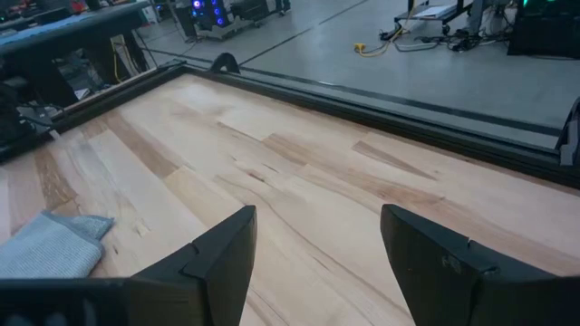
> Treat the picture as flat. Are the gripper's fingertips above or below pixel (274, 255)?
above
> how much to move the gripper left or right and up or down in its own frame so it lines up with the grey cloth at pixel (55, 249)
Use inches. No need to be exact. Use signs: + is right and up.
(-10, -5)
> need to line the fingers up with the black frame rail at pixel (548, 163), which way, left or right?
right
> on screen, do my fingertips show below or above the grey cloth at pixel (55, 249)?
above
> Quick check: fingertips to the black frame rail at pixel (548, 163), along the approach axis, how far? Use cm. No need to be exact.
14
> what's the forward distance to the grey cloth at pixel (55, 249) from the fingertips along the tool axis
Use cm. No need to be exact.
16
